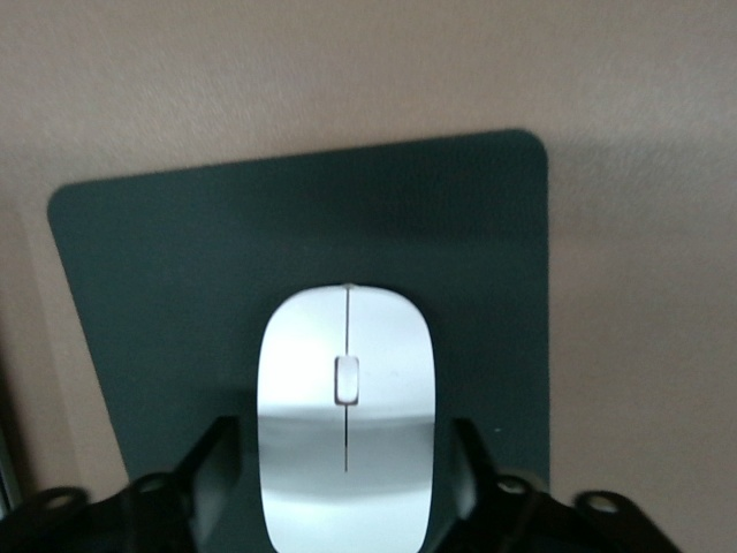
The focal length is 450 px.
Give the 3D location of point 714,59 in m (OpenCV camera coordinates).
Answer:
(0.105, -0.068, 0.137)

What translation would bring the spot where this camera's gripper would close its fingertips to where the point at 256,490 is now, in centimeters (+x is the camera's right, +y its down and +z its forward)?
(-3.5, 1.9, 0.8)

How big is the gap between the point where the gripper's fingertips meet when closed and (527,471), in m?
0.07

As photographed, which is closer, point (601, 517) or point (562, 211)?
point (601, 517)

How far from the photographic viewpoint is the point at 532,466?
0.17 m

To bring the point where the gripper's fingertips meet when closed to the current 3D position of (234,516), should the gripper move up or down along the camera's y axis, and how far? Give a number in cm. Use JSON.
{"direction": "down", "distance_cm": 3.1}

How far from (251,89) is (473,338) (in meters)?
0.11

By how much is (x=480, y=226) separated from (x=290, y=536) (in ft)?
0.41

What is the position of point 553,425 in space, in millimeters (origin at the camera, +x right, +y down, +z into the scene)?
(69, 55, 169)

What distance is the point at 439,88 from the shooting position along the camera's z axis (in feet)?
0.45

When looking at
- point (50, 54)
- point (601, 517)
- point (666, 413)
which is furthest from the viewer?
point (666, 413)

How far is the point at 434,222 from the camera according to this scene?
147 mm

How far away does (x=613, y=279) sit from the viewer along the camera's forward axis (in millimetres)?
154

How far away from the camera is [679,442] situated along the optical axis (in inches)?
6.79

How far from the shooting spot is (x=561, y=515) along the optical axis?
10.6cm

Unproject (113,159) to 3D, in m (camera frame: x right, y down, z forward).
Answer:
(-0.082, -0.039, 0.140)

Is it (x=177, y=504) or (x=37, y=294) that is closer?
(x=177, y=504)

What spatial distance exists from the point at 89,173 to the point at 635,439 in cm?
21.7

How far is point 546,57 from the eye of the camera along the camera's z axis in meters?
0.14

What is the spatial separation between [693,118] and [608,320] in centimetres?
7.1

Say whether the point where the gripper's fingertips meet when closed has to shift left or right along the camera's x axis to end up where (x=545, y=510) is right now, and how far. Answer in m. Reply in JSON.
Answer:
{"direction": "right", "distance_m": 0.052}

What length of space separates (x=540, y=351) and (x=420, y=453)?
5.6 centimetres

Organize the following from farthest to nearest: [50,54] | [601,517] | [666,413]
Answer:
[666,413], [50,54], [601,517]

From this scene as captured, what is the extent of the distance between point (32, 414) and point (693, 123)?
25.0 centimetres

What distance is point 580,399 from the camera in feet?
0.55

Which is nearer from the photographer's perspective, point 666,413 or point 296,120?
point 296,120

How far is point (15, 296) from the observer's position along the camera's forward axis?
0.15 meters
